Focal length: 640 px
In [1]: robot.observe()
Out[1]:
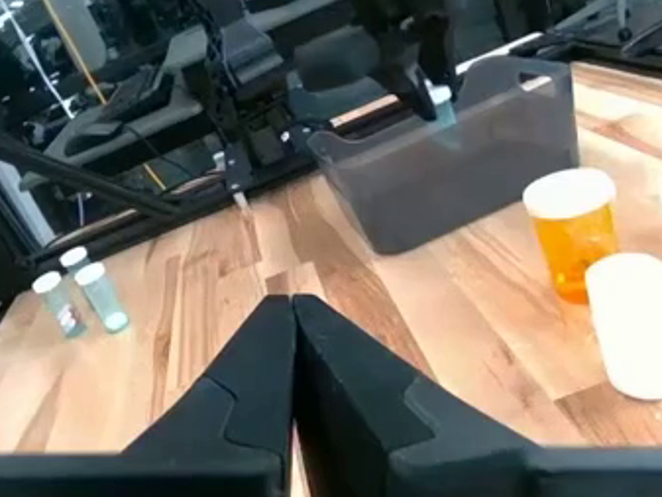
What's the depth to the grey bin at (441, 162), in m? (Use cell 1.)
0.480 m
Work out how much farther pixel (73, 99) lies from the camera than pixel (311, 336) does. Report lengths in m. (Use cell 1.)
3.288 m
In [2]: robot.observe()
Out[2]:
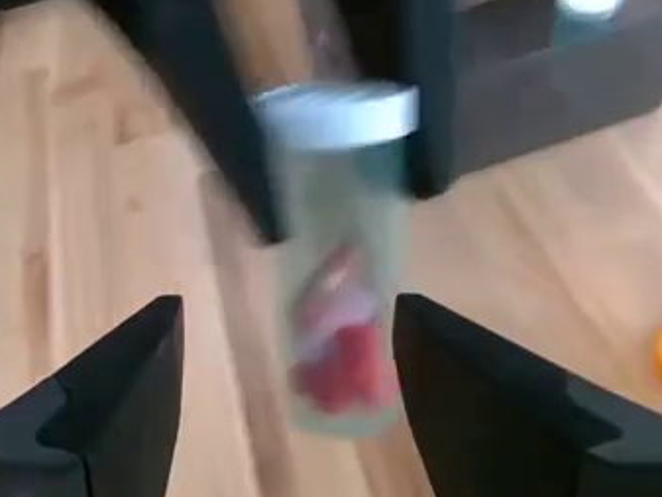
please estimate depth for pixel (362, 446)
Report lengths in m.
0.275 m
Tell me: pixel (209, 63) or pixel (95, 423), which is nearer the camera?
Pixel (95, 423)
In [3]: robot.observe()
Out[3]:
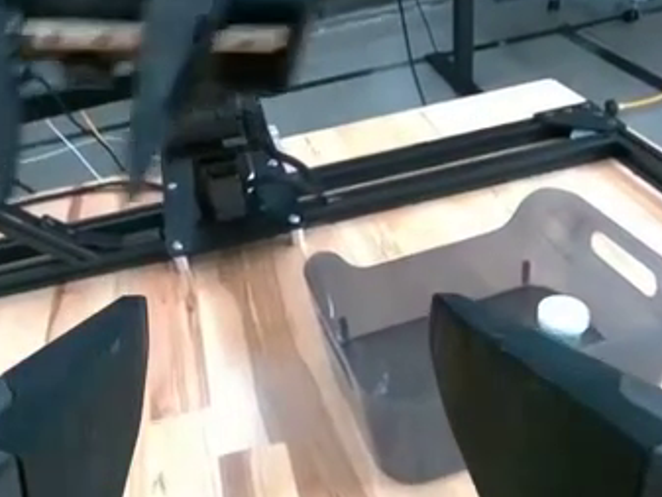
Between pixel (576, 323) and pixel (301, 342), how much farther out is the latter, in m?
0.092 m
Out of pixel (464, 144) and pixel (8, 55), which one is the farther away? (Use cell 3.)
Pixel (464, 144)
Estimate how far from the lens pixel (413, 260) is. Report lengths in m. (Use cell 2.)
0.322 m
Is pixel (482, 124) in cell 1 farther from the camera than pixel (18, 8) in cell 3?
Yes
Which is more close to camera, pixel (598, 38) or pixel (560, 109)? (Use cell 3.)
Pixel (560, 109)
